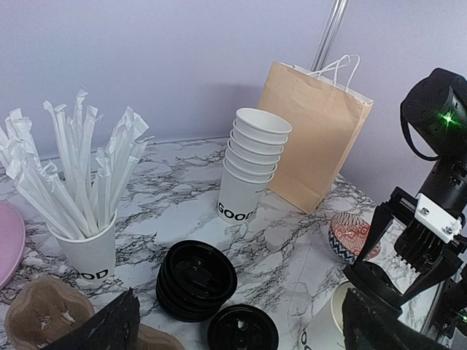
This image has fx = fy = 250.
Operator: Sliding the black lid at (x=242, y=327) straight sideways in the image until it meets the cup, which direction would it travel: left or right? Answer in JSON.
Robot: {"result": "left"}
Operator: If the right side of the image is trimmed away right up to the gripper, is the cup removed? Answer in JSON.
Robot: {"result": "no"}
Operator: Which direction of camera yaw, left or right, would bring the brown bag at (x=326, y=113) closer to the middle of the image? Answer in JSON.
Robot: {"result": "right"}
